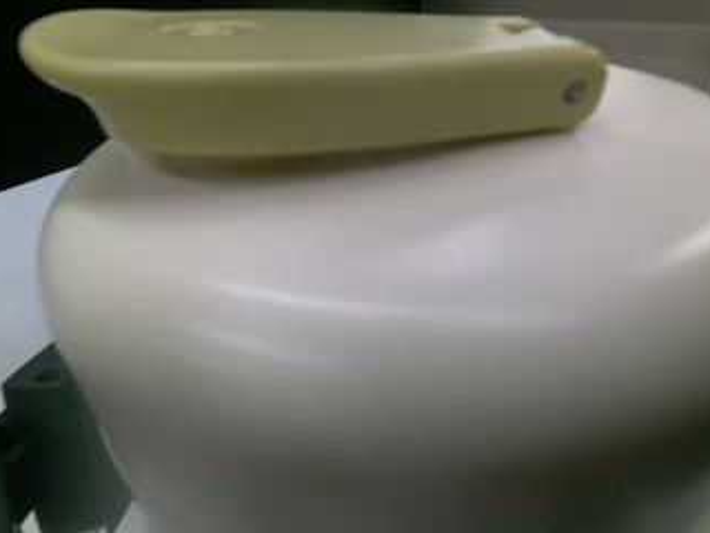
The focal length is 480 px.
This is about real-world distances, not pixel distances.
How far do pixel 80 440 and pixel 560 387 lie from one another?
71mm

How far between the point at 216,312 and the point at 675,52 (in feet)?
4.445

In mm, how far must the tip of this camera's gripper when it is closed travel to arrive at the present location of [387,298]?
57

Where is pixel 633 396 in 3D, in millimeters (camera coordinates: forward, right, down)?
(53, 31, 14)

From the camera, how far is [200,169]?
0.252ft

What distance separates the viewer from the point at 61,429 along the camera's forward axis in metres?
0.073

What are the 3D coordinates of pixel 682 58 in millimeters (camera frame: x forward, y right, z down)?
(1081, 737, -467)

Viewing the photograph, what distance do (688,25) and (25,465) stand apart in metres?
1.363

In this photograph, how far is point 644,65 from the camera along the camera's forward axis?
1131 millimetres

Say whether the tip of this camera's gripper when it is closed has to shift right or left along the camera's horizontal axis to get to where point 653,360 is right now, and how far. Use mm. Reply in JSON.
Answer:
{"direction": "right", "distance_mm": 25}

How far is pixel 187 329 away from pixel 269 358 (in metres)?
0.012

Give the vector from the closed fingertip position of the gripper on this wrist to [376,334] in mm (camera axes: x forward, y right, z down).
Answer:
(-59, -6, 1)

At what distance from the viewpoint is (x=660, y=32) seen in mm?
1080

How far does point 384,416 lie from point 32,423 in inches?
2.24

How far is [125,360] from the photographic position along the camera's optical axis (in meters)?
0.060

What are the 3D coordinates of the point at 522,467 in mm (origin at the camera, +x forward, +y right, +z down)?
(52, 18, 22)

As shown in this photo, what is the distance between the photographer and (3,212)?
32.3 cm

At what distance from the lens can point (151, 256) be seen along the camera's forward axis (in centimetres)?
6.4

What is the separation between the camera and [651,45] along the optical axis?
3.617 feet

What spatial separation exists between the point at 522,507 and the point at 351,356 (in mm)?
26

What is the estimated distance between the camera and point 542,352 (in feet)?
0.173
